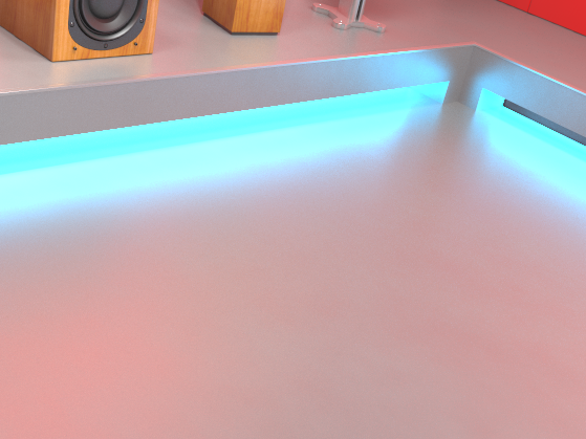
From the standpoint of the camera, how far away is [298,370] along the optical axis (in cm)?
206

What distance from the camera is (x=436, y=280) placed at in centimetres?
256

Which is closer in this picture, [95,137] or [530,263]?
[530,263]

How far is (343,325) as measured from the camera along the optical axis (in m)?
2.26

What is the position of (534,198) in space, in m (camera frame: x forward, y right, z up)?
(3.20, 0.82, 0.07)

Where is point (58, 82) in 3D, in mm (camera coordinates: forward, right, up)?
(2613, -656, 382)

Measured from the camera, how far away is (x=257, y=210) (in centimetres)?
272

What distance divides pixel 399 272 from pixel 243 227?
0.45 meters

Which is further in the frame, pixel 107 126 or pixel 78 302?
pixel 107 126

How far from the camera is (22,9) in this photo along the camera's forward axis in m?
2.80

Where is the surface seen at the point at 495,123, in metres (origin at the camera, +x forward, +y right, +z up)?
(3.82, 0.82, 0.39)

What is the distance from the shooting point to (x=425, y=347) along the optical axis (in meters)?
2.25

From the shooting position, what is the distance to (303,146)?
3.21 meters

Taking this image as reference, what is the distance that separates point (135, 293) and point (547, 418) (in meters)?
1.00

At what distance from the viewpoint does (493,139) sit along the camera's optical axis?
3.64m

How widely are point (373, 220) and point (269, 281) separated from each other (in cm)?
55

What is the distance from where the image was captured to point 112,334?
6.71 ft

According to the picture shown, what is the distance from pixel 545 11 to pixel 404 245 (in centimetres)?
225

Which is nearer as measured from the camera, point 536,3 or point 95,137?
point 95,137

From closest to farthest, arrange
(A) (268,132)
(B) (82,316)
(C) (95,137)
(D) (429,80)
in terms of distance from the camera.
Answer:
(B) (82,316)
(C) (95,137)
(A) (268,132)
(D) (429,80)

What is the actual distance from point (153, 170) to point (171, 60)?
382 mm

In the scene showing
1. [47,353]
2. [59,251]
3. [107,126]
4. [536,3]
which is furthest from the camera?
[536,3]

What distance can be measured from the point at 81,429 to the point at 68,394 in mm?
105
